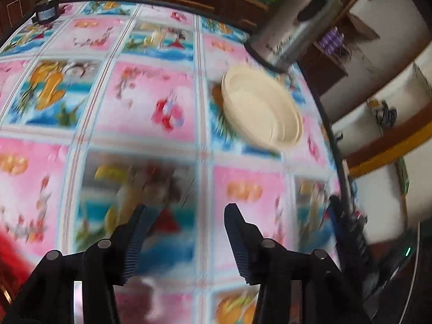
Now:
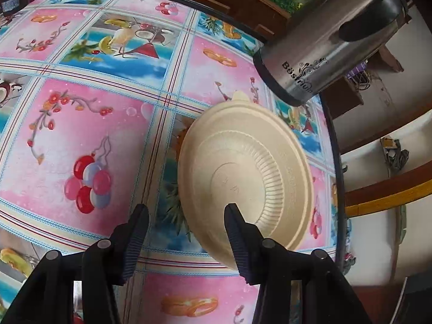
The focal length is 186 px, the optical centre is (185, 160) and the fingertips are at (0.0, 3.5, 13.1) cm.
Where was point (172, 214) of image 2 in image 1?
[220, 130]
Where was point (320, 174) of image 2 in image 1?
[308, 118]
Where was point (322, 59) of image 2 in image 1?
[291, 37]
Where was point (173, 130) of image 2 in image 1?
[208, 86]
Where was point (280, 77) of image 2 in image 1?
[266, 55]
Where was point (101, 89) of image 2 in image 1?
[158, 67]
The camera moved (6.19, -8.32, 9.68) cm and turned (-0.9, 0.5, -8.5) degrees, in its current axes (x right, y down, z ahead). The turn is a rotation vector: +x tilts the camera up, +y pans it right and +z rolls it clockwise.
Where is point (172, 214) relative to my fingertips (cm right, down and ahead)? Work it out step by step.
In image 1: (220, 130)
Lens distortion: small
Corrected for the turn = (220, 130) rotated by (0.9, -0.5, 8.5) degrees = (223, 132)
Shift in y = 132 - 214 = -82 px
Pixels from centre = 132 - 160 = -28 px
Depth = (focal length × move down - pixels from centre × move ahead) / shift = (186 × (-8.32) - (-28) × 9.68) / (-82) = (-1547.52 - (-271.04)) / (-82) = -1276.48 / (-82) = 15.6 cm
Right of the camera ≈ -1.1 cm
Down from the camera ≈ 4.7 cm
From the fingertips = (right, down, depth) - fingertips = (-1.1, 4.7, 15.6) - (0.0, 3.5, 13.1) = (-1.1, 1.2, 2.5) cm
Between the fingers? no
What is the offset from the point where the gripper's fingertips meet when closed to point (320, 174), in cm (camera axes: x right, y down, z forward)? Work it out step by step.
In image 1: (308, 118)
Lens distortion: too large to triangulate
Depth by eye ≈ 24.9 cm
Right of the camera ≈ 22.5 cm
Down from the camera ≈ 2.4 cm
From the fingertips = (right, down, depth) - fingertips = (22.5, 2.4, 24.9) - (0.0, 3.5, 13.1) = (22.5, -1.1, 11.8) cm
Between the fingers? no
